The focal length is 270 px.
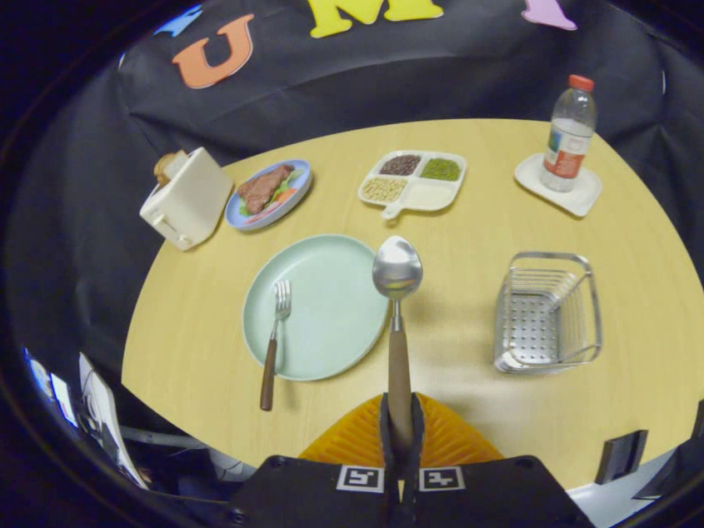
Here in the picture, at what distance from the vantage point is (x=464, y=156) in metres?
0.437

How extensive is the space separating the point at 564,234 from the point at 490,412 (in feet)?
0.919

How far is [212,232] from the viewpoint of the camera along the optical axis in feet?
1.785

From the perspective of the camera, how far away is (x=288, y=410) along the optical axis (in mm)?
267

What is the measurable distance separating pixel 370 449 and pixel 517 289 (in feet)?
0.824

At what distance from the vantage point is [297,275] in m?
0.376

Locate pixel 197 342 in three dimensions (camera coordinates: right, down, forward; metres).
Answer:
(-0.271, 0.141, 0.377)

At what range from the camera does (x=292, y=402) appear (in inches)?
10.71

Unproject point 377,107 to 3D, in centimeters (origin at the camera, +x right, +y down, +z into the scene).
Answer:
(4.1, -50.0, 62.0)

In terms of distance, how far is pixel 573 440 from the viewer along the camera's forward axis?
0.134m

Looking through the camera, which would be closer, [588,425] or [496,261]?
[588,425]

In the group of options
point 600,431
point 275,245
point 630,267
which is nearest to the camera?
point 600,431

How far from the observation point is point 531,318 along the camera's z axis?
23.0cm

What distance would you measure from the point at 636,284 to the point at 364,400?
380 mm

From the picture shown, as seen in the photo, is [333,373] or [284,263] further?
[284,263]

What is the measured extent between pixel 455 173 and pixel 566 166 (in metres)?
0.183

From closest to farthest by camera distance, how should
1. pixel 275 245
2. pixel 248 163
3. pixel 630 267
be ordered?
pixel 630 267 < pixel 275 245 < pixel 248 163

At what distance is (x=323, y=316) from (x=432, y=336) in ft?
0.441

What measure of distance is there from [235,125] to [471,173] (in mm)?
741

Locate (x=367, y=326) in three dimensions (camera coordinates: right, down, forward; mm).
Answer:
(16, 79, 292)

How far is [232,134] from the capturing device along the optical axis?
0.720 m

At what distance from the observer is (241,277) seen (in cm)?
42.3

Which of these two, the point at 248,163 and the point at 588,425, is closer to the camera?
the point at 588,425
